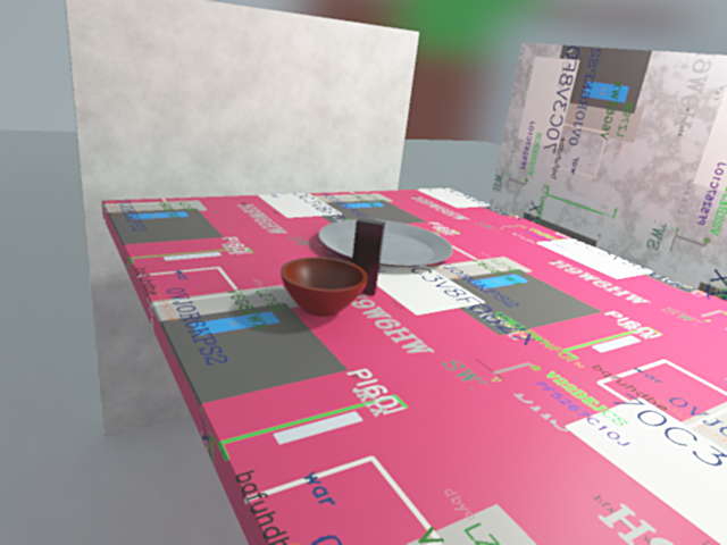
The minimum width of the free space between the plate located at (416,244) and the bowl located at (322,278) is 87 mm.
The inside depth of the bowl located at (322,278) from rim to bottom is 38 mm.
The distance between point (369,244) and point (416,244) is 216 mm.
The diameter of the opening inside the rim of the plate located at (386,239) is 188 mm.
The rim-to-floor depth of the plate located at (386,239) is 12 mm.
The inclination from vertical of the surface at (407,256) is 90°.
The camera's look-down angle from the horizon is 22°.
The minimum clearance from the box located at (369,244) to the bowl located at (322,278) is 12 mm.
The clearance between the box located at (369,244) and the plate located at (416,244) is 58 mm.
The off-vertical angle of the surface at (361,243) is 0°.
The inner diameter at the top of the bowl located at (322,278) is 82 mm.
